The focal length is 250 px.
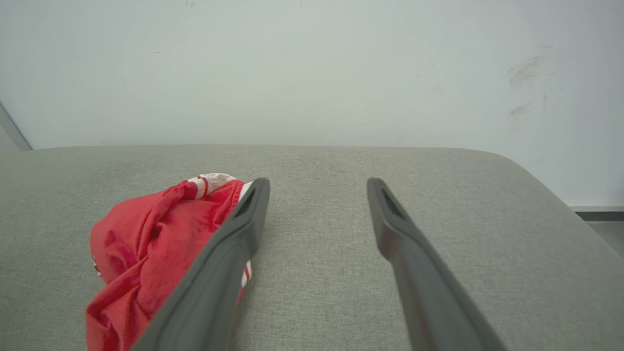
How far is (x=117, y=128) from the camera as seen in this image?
66.4cm

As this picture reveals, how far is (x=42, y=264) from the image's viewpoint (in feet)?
0.842

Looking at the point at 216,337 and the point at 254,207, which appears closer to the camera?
the point at 216,337

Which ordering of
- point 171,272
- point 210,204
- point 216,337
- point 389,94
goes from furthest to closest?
1. point 389,94
2. point 210,204
3. point 171,272
4. point 216,337

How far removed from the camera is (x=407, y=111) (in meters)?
0.585

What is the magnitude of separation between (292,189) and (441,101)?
441 millimetres

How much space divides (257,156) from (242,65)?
9.79 inches

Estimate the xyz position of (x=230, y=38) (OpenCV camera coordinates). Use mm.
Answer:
(-176, -297, 525)

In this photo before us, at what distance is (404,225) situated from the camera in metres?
0.079

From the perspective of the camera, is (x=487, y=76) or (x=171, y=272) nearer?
(x=171, y=272)

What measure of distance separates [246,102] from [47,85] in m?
0.537

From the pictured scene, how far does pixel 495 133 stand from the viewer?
0.601 meters

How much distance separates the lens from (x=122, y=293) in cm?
15.3

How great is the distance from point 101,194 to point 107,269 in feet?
0.795

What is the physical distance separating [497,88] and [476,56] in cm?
9.6

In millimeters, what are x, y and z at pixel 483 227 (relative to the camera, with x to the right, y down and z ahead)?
(205, 63, 290)

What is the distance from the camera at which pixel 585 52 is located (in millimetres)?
490

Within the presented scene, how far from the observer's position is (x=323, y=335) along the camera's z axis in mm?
202

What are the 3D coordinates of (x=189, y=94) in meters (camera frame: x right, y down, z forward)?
(-0.300, -0.199, 0.598)

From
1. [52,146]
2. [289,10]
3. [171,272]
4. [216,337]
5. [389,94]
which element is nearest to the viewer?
[216,337]

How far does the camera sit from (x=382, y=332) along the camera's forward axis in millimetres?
202

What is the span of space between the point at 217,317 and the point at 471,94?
2.198 ft
